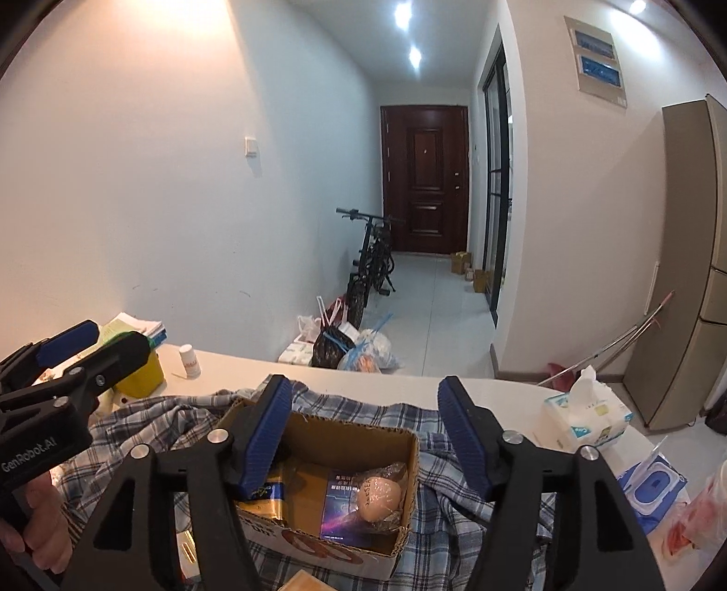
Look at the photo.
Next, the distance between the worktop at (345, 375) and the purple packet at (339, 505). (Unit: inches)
About 10.8in.
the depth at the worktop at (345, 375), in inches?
About 19.4in.
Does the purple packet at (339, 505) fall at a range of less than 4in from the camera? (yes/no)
No.
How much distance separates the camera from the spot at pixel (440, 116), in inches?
About 126.9in.
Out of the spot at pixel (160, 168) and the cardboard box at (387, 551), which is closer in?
The cardboard box at (387, 551).
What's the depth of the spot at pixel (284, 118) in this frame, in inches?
About 52.9in.
